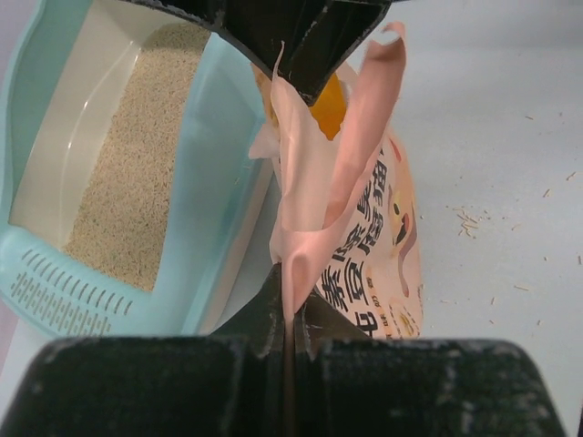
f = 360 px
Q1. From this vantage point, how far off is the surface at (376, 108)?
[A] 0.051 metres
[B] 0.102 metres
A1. B

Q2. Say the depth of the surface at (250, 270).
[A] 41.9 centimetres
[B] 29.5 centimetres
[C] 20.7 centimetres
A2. A

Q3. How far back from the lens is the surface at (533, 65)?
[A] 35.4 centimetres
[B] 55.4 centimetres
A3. A

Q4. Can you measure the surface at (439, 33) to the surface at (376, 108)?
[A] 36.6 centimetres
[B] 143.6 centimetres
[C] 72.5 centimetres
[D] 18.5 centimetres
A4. A

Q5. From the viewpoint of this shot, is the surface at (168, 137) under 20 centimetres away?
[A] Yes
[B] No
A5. B

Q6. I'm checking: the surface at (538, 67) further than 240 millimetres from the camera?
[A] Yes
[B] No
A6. A

